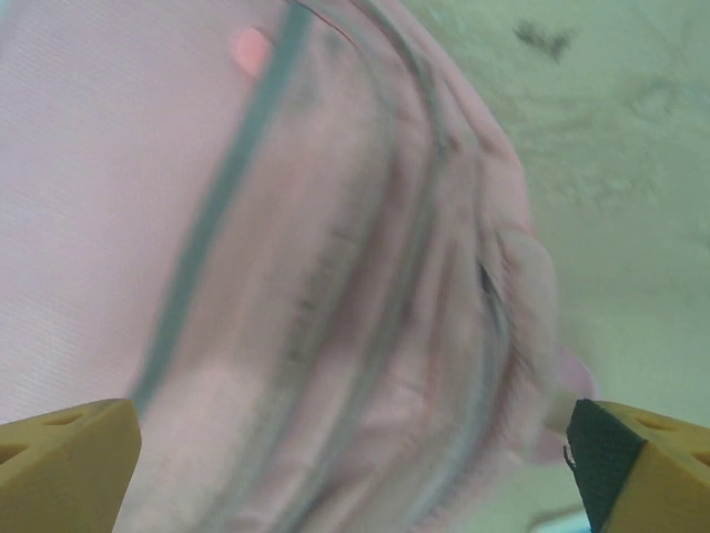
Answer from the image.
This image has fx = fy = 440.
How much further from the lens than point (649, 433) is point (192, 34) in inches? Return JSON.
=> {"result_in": 3.4}
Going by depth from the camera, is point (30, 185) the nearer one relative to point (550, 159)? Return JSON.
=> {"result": true}
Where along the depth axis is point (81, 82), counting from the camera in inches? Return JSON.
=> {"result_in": 6.4}
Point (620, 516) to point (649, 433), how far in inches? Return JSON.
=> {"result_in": 0.7}
